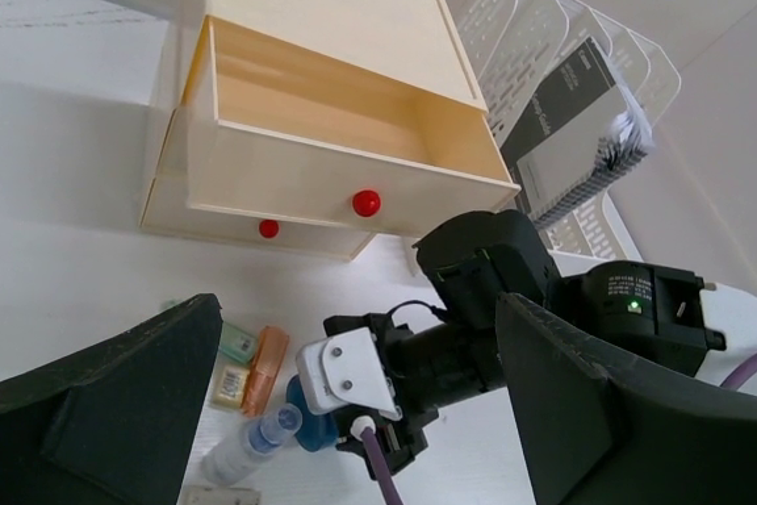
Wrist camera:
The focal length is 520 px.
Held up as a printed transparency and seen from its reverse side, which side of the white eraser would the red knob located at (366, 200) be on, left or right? left
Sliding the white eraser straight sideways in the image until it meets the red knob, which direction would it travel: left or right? right
